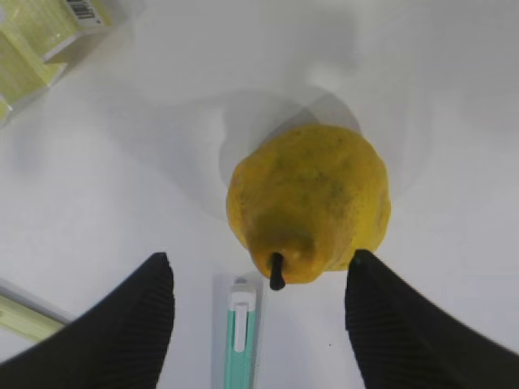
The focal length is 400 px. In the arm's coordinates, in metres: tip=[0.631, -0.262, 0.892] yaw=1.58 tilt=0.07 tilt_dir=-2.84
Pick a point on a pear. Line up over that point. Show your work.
Pear: pixel (310, 205)
Spot straight below the gripper: (257, 232)
Error right in the picture ≈ 0.020 m
Error up in the picture ≈ 0.007 m
Picture right, in the arm's axes = (cos(yaw), sin(yaw)) = (cos(1.58), sin(1.58)) = (-0.009, 1.000)
Picture up, in the arm's axes = (-sin(yaw), cos(yaw)) = (-1.000, -0.009)
Move = error right × picture right + error up × picture up = 0.020 × (-0.009, 1.000) + 0.007 × (-1.000, -0.009) = (-0.007, 0.020) m
New position = tip + move = (0.631, -0.262) + (-0.007, 0.020) = (0.624, -0.242) m
Distance to move = √((-0.007)² + 0.020²) = 0.021 m
Already lined up (within 0.02 m)? 0.021 ≥ 0.02, so no
